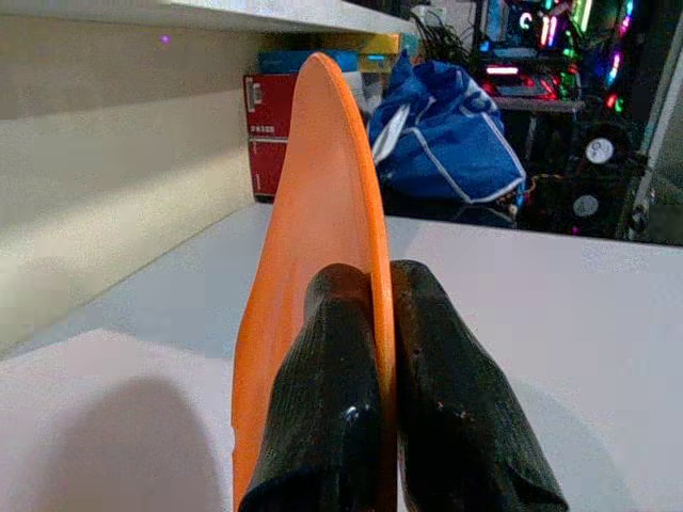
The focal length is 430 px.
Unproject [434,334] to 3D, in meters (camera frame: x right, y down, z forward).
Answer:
(0.014, 0.013, 0.067)

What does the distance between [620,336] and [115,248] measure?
56.0 cm

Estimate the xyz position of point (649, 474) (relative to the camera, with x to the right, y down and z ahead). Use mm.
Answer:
(180, 130, 253)

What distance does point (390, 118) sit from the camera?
74.2 cm

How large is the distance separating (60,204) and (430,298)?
1.666 ft

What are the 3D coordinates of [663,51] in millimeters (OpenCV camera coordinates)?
(684, -431, 915)

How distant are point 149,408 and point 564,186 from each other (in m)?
0.85

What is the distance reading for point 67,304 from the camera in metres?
0.49

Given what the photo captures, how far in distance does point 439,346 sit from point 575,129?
93.3 centimetres

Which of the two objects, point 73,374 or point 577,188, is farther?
point 577,188

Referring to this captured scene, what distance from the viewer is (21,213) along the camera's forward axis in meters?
0.43

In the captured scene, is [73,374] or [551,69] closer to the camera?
[73,374]

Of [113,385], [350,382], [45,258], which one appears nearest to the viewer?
[350,382]

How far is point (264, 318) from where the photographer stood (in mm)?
238

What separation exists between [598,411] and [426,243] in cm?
30.9

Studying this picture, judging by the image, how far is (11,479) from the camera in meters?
0.27

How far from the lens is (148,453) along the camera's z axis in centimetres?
28.0

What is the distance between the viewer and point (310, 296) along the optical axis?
0.08m

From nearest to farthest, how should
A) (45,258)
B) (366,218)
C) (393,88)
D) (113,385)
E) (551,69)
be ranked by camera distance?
1. (366,218)
2. (113,385)
3. (45,258)
4. (393,88)
5. (551,69)

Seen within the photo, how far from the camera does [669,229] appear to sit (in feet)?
2.70

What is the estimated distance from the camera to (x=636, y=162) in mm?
840

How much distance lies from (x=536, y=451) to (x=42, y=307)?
53.3 centimetres
